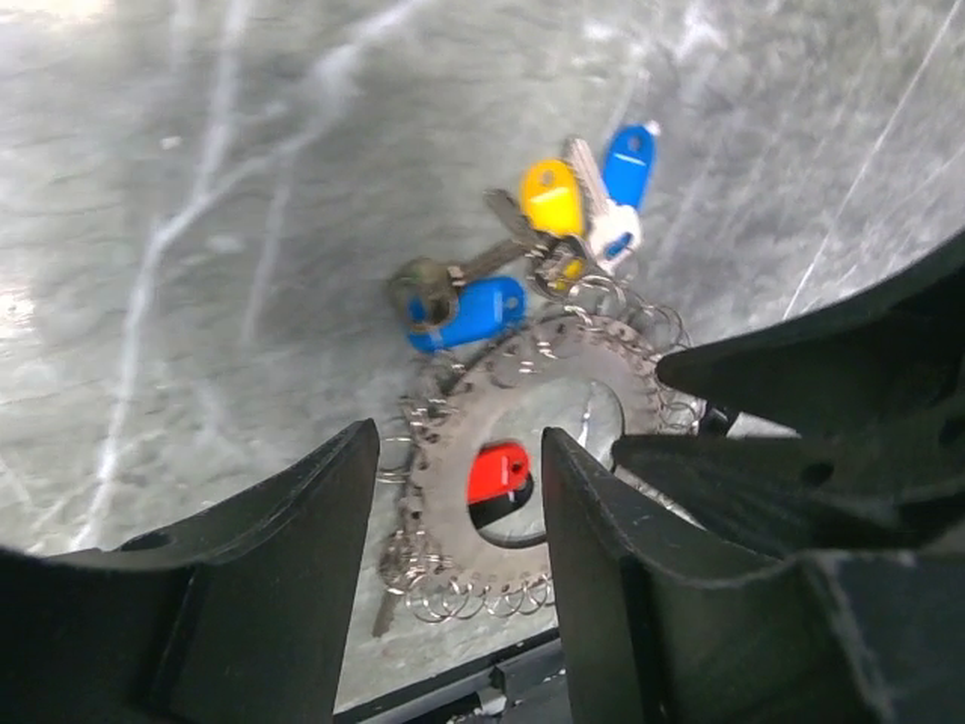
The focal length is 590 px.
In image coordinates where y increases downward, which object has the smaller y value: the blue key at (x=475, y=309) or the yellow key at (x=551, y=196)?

the yellow key

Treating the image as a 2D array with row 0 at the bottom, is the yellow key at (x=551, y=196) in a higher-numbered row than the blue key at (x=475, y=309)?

yes

